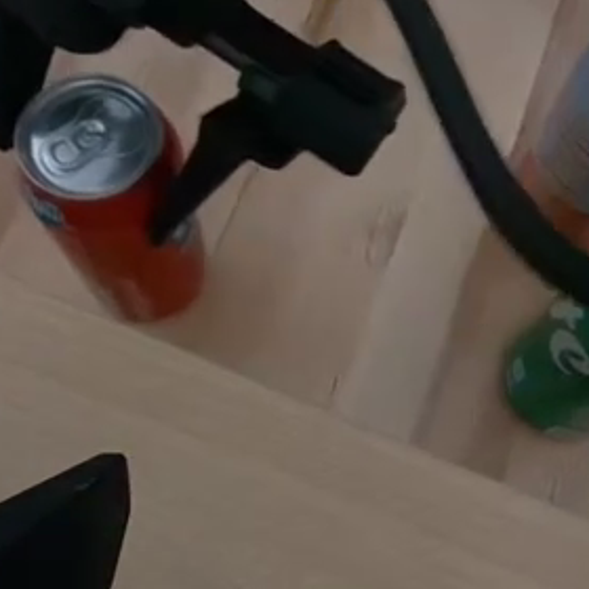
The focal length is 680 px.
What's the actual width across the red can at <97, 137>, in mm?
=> About 50 millimeters.
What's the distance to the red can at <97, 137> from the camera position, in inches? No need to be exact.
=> Roughly 10 inches from the viewpoint.
